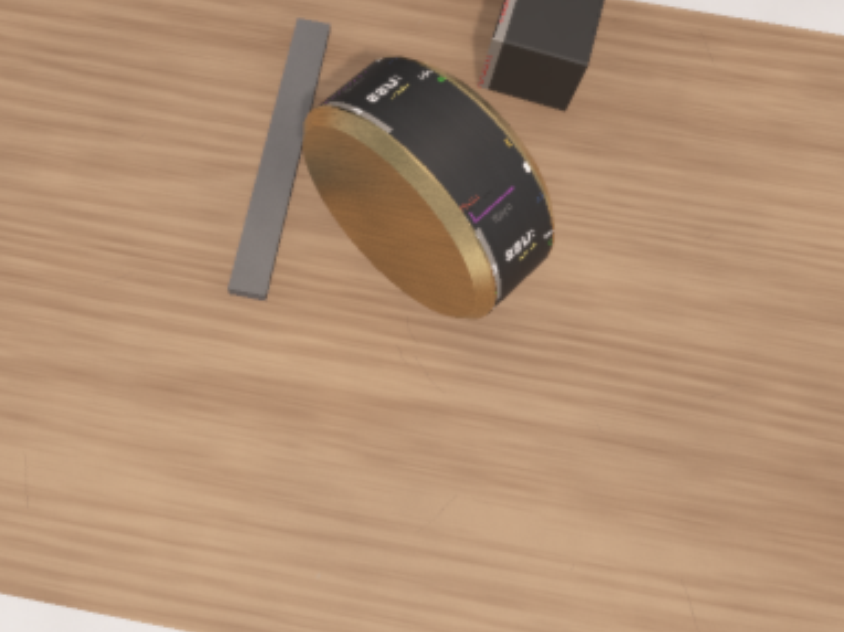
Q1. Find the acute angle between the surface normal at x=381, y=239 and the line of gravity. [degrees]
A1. 90

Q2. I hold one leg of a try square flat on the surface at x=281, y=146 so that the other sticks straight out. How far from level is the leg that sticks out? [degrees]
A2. 90

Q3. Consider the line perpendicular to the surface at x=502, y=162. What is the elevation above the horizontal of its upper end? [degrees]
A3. 64

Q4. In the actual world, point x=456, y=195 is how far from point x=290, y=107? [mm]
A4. 116

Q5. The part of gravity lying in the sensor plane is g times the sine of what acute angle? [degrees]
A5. 19

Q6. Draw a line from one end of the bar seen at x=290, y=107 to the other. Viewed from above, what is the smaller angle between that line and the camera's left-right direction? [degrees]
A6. 81

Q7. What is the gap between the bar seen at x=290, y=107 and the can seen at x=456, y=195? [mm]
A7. 15

